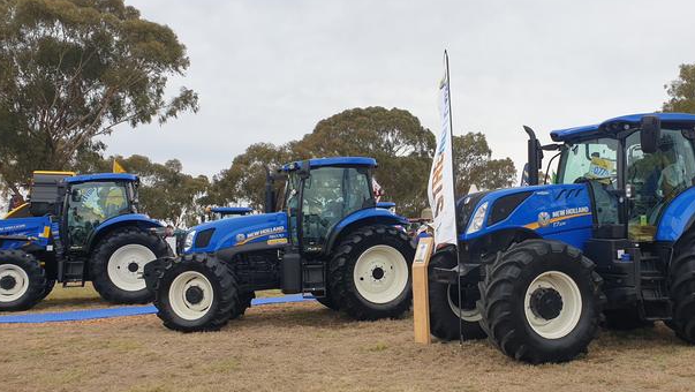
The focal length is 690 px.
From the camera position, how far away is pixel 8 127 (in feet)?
87.9

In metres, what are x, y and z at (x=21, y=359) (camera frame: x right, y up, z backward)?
(-3.51, -1.75, -7.44)

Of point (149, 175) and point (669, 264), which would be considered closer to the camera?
point (669, 264)

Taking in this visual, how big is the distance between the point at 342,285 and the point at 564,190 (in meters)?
3.68

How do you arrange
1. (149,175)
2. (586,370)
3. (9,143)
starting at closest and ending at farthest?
1. (586,370)
2. (9,143)
3. (149,175)

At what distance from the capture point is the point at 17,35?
26604 mm

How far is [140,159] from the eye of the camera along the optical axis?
50.1m

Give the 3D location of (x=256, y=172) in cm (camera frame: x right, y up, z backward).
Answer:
(-525, 136, -3993)

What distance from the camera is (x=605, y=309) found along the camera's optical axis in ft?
22.9

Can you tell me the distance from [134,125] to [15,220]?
1753 cm

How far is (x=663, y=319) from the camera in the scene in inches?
260

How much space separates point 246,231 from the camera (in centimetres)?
968

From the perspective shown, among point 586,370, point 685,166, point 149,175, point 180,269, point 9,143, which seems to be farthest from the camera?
point 149,175

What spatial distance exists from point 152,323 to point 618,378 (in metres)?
6.74

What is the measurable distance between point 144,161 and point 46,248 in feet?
125

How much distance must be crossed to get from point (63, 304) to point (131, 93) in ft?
58.3

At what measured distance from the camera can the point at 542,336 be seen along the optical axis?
610 cm

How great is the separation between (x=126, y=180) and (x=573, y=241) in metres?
9.31

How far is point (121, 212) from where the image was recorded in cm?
1332

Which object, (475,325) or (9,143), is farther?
(9,143)

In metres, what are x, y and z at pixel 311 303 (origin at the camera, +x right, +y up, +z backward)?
(-0.63, -1.91, -12.30)

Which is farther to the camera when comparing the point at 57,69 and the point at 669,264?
the point at 57,69

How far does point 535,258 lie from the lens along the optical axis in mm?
6015
